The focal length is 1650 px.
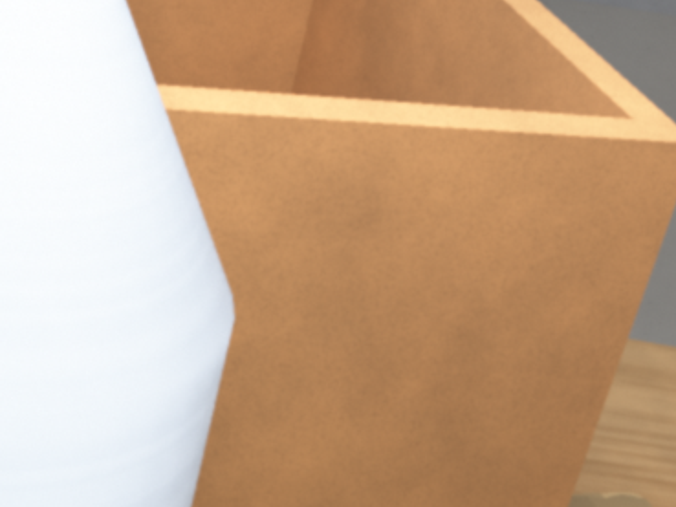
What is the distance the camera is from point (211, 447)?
0.447 meters

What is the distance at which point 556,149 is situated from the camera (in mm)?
435

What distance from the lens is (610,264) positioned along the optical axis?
1.519ft

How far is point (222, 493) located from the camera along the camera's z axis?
0.457 m

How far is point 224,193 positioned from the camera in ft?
1.336

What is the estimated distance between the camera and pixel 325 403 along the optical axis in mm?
453

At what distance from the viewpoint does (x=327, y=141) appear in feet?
1.344

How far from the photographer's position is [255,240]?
418mm
